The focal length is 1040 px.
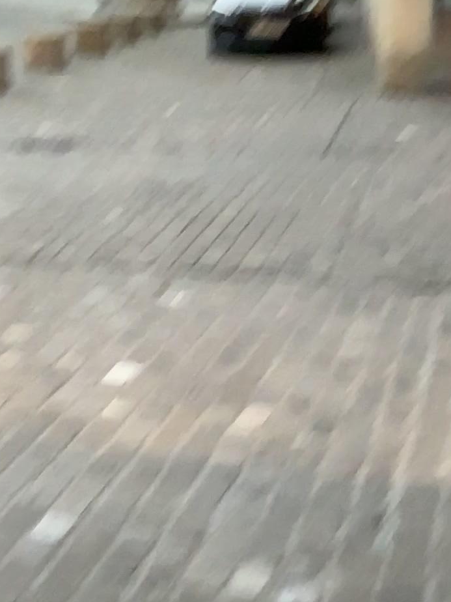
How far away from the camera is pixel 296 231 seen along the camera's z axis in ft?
15.3

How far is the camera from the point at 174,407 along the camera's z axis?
3.19 meters

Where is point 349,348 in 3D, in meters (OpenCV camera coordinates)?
(0.44, 0.17, 3.62)

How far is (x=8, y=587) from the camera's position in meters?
2.28

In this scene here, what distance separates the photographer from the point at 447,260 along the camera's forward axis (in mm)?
4413

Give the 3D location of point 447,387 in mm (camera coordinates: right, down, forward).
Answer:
(717, 280, 3326)

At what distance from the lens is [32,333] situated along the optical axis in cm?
376

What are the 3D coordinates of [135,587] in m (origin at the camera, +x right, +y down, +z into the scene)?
(-0.19, 0.62, 2.27)

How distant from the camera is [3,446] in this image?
297 cm

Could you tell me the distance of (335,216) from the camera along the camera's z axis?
4.82 m

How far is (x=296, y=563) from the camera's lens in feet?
7.71

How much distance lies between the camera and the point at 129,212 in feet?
16.0
